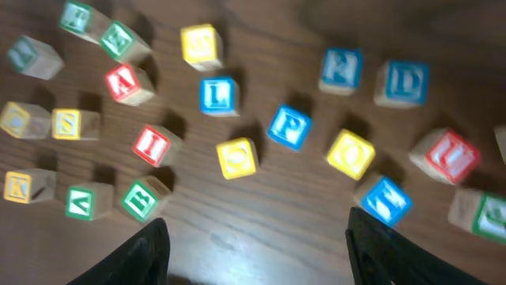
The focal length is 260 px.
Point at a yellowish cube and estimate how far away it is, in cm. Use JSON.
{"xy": [352, 153], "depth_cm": 21.2}
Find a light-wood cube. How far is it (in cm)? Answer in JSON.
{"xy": [25, 119], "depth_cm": 26.6}
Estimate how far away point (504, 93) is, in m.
0.220
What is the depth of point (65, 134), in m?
0.257
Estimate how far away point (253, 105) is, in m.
0.257
